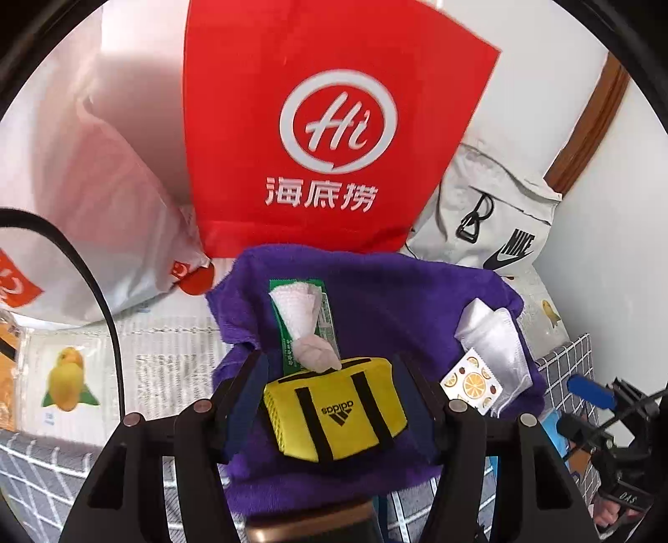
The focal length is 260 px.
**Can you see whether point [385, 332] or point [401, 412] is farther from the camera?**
Point [385, 332].

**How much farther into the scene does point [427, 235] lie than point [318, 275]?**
About 1.8 inches.

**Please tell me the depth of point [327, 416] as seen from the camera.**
About 6.8 inches.

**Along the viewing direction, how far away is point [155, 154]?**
About 9.2 inches.

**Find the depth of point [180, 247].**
About 9.0 inches.

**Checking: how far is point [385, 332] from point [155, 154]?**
About 13.7 inches.

